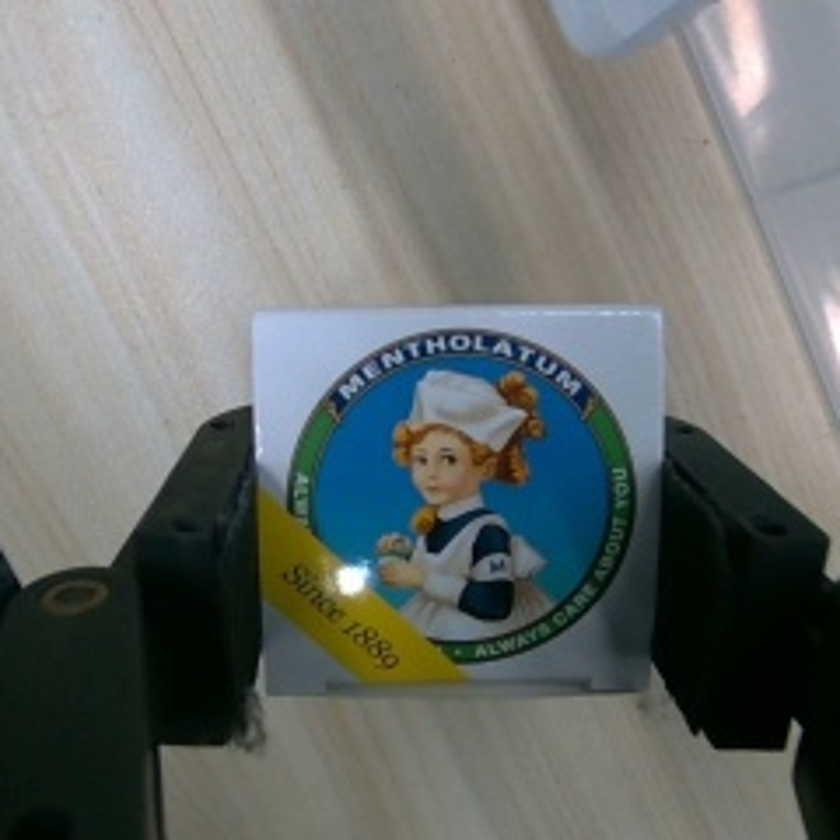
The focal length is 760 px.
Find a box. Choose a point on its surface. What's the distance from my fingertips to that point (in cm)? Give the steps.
Where the fingertips would meet: pixel (440, 463), depth ≈ 11.2 cm
Box: pixel (460, 421), depth ≈ 8.3 cm
Ahead = object depth − fingertip depth = 8.3 − 11.2 = -2.9 cm
Right of the fingertips ≈ 0.0 cm
Down from the fingertips ≈ -0.6 cm
Straight-line distance = √(ahead² + right² + down²) = √((-2.9)² + 0.0² + (-0.6)²) = 3.0 cm
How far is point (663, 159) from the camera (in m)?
0.15
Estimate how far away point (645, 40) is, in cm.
9.2
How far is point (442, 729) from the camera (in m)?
0.16
